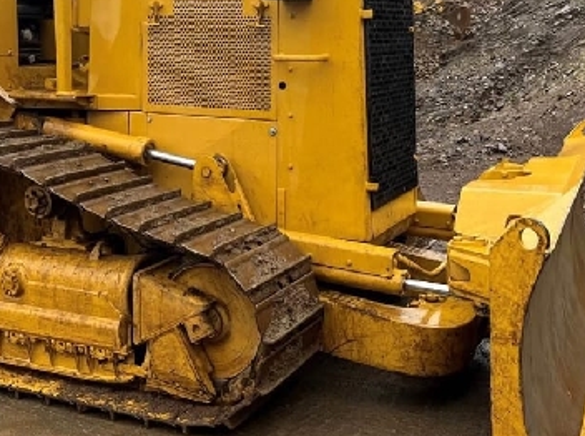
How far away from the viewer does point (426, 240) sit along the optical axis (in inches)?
207

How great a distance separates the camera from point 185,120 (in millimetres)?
4628

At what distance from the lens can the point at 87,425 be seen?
4.19 metres

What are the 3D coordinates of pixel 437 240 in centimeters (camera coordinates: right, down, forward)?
(83, 12, 530)

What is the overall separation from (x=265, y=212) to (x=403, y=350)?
970 millimetres

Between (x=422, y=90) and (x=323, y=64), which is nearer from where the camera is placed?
(x=323, y=64)

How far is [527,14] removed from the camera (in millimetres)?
16122

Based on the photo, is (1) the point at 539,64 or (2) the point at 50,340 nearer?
(2) the point at 50,340

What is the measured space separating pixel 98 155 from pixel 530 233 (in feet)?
7.60

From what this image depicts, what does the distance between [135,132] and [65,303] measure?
37.7 inches

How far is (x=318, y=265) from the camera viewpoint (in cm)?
435

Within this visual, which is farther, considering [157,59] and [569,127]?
[569,127]

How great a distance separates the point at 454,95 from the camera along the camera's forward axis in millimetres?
13598

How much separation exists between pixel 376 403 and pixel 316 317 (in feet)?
2.07

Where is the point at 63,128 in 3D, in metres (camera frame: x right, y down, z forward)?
(-1.17, -0.46, 4.67)

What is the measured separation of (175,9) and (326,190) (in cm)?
120

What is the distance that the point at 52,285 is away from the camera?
4.40m

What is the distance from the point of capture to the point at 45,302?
14.5ft

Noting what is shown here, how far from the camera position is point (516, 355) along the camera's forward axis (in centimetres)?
307

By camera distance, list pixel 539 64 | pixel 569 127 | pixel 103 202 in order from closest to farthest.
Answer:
pixel 103 202, pixel 569 127, pixel 539 64

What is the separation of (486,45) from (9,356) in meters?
12.8

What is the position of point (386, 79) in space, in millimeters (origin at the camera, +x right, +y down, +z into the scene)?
(463, -684, 4498)

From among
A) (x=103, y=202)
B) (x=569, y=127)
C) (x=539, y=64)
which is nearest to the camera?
(x=103, y=202)
